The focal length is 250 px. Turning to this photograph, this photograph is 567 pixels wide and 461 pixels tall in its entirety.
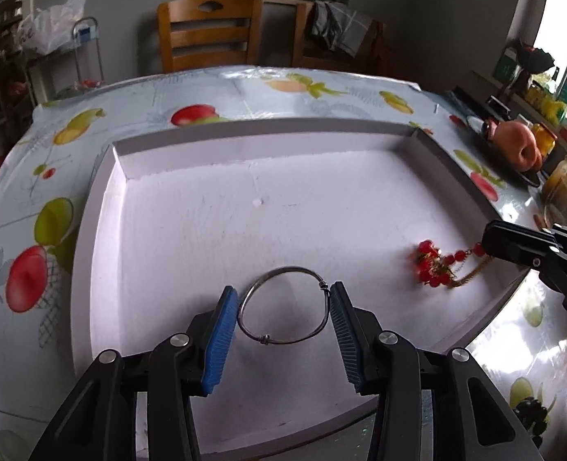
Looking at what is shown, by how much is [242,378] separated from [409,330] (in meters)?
0.098

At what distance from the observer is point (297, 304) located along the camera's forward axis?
132 millimetres

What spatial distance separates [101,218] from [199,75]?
1.006 ft

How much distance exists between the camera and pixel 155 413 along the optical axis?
0.145 feet

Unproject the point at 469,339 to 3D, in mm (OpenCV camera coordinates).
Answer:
(103, 61, 102)

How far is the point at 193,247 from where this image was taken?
144 mm

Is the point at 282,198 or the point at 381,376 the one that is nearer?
the point at 381,376

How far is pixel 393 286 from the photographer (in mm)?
146

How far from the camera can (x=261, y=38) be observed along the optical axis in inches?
33.16

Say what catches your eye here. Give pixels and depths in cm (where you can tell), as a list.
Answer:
- wooden chair (209, 32): 72.4 cm
- white foam tray (187, 225): 15.3 cm
- fruit-print tablecloth (79, 131): 21.1 cm
- silver wire bangle (285, 307)
- beads (434, 264): 14.4 cm
- apple (521, 145)

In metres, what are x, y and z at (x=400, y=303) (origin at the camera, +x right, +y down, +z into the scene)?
(0.072, 0.045, 0.140)

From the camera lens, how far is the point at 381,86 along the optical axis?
16.05 inches

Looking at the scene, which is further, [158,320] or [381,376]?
[158,320]

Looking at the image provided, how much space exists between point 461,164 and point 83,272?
0.404m

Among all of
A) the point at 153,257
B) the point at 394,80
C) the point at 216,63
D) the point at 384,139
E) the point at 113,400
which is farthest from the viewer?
the point at 216,63

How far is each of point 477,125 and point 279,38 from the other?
90.1cm

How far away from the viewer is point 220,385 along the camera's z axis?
100mm

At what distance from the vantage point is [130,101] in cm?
25.7
